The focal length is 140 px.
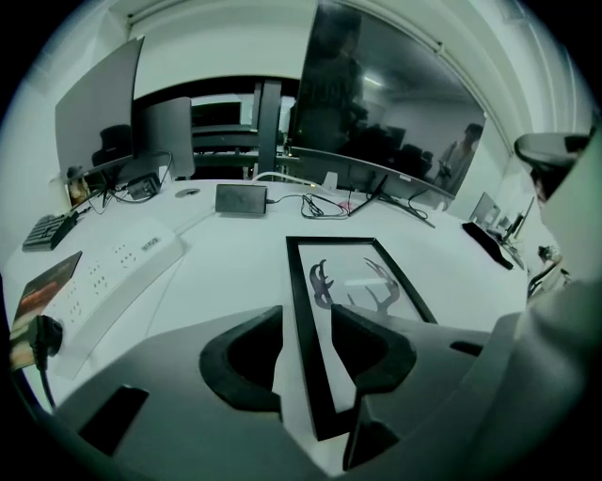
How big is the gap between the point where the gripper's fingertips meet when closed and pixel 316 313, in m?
0.017

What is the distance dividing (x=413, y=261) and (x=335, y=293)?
171 mm

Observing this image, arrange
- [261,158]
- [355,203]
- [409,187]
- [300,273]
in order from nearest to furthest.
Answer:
[300,273]
[355,203]
[409,187]
[261,158]

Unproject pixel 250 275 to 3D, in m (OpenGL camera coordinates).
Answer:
(-0.056, -0.039, -0.146)

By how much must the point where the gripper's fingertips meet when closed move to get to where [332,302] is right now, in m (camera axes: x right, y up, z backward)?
(0.021, -0.008, -0.019)

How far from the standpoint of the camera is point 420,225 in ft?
1.124

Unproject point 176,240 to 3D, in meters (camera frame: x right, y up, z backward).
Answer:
(-0.150, -0.002, -0.136)

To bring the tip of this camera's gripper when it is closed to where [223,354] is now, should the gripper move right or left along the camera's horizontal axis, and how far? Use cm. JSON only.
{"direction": "left", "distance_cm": 3.7}

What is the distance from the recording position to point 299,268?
15.4 cm

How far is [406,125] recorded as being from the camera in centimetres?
22.9

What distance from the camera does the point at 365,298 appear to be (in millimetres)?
136

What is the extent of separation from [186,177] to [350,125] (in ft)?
1.632

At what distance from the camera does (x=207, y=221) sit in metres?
0.213

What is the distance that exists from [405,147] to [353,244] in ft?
0.968

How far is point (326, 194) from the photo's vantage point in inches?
15.45

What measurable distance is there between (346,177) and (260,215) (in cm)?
31.9

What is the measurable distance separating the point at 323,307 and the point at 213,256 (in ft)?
0.455

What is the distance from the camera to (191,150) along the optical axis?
303mm

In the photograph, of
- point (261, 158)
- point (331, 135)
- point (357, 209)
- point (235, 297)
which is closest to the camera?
point (235, 297)

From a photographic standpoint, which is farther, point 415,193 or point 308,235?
point 415,193

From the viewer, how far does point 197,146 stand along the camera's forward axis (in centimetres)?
54.3

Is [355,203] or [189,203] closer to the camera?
[189,203]

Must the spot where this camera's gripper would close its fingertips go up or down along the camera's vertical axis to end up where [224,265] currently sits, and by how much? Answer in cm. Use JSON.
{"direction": "up", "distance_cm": 2.3}

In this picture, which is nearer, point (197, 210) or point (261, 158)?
point (197, 210)

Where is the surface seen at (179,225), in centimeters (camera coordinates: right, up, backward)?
(-20.4, 2.3, -19.1)

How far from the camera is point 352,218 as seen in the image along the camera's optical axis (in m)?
0.296

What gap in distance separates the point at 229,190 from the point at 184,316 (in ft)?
0.624
